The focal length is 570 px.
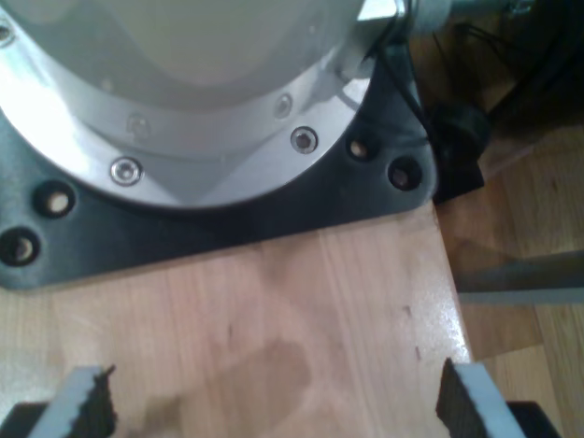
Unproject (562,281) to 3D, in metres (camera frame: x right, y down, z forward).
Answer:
(0.229, 0.053, 0.487)

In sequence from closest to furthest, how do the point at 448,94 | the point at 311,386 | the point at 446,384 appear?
the point at 446,384 → the point at 311,386 → the point at 448,94

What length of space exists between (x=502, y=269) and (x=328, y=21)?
2.952 ft

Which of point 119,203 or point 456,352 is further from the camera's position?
point 456,352

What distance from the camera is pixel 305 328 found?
0.612ft

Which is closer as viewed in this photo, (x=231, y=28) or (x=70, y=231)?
(x=231, y=28)

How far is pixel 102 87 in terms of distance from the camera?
94 mm

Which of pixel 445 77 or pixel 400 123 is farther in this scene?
pixel 445 77

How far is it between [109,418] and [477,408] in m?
0.08

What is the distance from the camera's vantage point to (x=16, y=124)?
0.527 ft

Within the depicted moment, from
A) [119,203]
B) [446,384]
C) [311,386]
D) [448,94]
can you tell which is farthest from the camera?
[448,94]

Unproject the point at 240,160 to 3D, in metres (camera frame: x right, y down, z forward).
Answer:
(-0.012, -0.014, 0.135)

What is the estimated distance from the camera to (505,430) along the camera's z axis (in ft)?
0.33

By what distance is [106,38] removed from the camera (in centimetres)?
7.7

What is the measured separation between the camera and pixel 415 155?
198 mm

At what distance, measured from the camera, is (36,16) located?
0.08 meters

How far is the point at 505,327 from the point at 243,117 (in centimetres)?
93.4

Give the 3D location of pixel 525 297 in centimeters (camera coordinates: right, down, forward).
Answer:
(20.1, 6.7, 49.3)

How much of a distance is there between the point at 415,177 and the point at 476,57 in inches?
36.64

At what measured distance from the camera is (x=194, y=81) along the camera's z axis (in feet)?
0.29

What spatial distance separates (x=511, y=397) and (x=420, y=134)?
85.6 cm

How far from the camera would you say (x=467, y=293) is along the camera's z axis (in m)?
0.58

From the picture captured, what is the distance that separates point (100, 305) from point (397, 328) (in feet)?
0.32
